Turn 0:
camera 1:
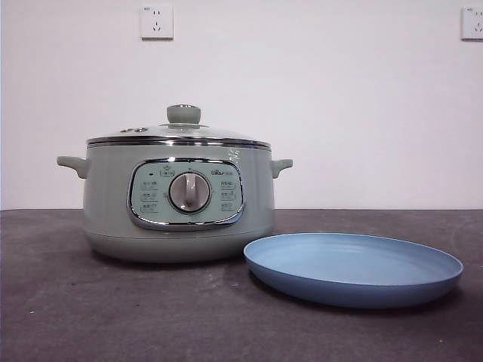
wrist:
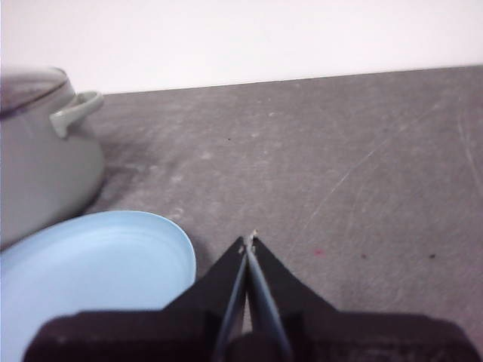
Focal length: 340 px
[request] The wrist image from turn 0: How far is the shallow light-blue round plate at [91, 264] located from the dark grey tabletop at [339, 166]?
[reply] Approximately 28.6cm
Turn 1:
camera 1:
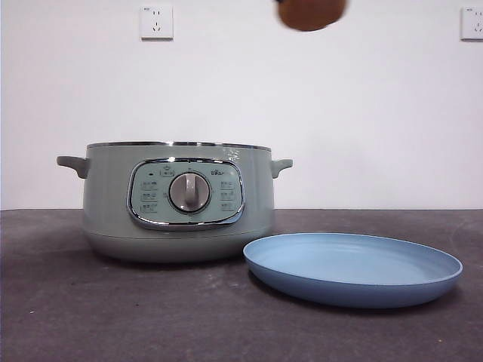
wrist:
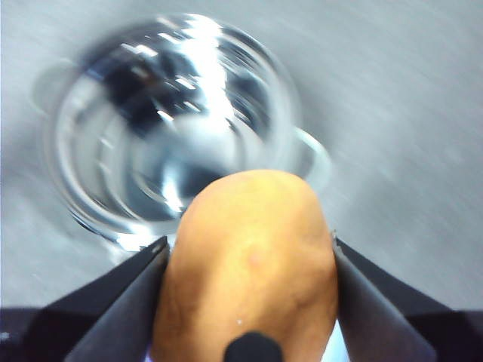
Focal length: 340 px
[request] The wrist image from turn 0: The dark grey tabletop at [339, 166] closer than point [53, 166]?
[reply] No
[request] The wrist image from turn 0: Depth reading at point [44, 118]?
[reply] Approximately 32.5cm
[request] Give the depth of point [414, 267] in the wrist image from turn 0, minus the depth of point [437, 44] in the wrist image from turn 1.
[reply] -21.5cm
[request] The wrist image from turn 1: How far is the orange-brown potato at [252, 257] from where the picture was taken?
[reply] Approximately 8.7cm
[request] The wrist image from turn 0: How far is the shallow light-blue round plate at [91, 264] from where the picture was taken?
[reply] Approximately 31.8cm
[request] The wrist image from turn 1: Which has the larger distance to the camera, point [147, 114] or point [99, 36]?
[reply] Point [99, 36]
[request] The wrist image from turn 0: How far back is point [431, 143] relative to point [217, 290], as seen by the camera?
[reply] Approximately 33.6cm
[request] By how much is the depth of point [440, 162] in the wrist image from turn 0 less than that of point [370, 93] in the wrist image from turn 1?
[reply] 8.1cm
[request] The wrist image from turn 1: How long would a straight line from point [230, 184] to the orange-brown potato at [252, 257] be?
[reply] Approximately 2.8cm
